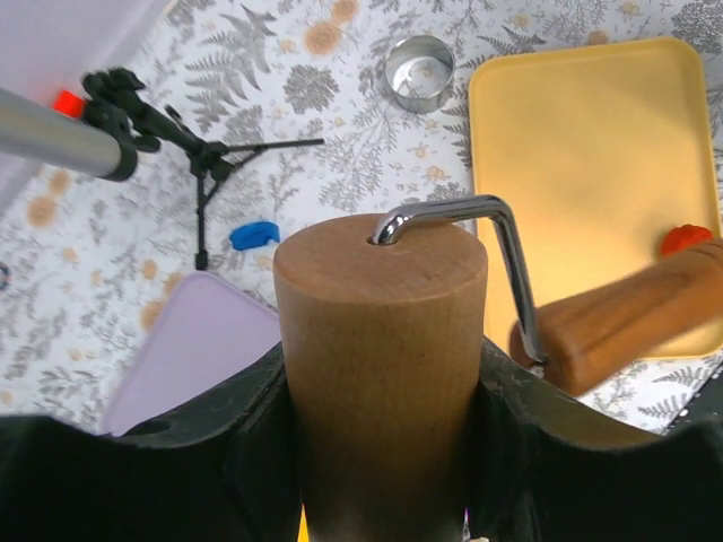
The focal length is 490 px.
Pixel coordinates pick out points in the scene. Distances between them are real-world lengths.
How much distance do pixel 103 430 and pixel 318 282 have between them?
561mm

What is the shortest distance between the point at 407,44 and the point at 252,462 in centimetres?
51.3

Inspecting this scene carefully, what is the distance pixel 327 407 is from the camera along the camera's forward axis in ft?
0.286

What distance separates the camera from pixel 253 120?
1.809 ft

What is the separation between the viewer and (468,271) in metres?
0.081

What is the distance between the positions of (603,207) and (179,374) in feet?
1.533

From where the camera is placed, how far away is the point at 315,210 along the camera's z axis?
0.522m

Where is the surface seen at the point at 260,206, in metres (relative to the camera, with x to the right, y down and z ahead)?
(-0.108, -0.070, 0.537)

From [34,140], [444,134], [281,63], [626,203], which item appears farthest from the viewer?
[281,63]

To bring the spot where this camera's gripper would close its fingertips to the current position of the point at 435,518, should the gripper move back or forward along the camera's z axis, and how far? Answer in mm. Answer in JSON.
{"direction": "back", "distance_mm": 49}

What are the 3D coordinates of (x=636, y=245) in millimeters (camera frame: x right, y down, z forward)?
(261, -24, 440)

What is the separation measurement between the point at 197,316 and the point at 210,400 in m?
0.469

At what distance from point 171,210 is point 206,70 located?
16.7 cm

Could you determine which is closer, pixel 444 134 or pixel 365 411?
pixel 365 411

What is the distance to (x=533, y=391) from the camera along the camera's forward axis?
8.8cm

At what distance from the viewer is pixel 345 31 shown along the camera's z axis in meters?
0.539

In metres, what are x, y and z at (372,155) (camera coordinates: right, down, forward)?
(0.012, -0.122, 0.514)

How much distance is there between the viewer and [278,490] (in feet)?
0.304

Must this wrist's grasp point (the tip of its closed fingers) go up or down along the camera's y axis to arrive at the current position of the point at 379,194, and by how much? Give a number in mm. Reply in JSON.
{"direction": "up", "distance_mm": 100}

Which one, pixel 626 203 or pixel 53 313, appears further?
pixel 53 313

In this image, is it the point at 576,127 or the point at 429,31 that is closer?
the point at 576,127

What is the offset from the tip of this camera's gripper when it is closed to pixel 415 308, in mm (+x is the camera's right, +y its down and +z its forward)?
(-1, -14, -74)

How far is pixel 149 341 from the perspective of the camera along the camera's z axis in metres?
0.538

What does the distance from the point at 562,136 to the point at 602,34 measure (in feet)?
0.378

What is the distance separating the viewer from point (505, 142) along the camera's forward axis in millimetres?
480

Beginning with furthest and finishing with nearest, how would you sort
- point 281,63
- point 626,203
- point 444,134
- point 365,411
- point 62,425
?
point 281,63, point 444,134, point 626,203, point 365,411, point 62,425

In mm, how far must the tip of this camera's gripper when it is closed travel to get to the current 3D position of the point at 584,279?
362
